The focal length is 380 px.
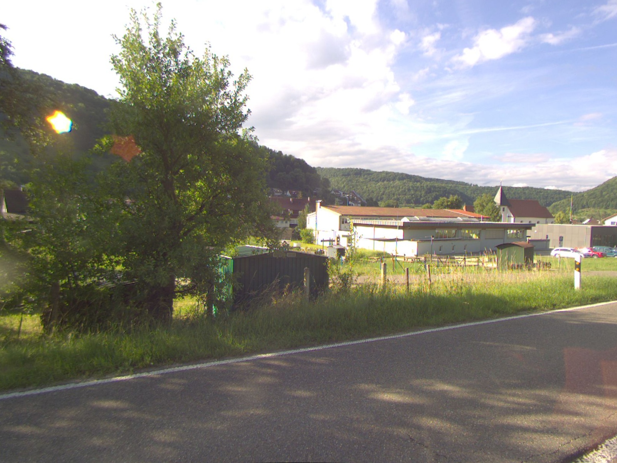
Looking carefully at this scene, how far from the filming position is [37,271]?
6.22m

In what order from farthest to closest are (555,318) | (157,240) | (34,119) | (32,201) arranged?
1. (34,119)
2. (555,318)
3. (32,201)
4. (157,240)

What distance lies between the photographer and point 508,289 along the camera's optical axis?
8.67 meters

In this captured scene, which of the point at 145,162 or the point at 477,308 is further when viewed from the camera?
the point at 477,308

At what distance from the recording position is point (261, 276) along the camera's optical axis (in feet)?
28.7

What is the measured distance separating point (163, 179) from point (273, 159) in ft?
6.67

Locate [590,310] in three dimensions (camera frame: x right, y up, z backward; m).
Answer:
(5.67, -1.53, -7.77)

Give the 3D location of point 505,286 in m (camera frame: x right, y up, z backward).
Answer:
(4.56, -1.23, -8.89)

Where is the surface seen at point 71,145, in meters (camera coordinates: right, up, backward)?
(-3.59, 1.25, -5.67)

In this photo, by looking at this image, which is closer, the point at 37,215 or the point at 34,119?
the point at 37,215

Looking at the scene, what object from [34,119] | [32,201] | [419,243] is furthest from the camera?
[419,243]

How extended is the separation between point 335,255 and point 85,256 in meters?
5.46

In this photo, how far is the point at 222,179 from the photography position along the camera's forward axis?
26.0ft

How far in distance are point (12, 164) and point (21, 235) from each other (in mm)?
1045

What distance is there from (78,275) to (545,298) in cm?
946

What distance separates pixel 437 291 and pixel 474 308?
880mm

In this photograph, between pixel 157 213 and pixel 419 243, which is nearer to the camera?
pixel 157 213

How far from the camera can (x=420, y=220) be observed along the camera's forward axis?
5869 centimetres

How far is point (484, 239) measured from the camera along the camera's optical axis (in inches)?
2663

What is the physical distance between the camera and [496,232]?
227 feet

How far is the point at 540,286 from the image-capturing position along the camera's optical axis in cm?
958

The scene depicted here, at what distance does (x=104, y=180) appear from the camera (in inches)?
240

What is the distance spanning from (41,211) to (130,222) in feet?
4.74
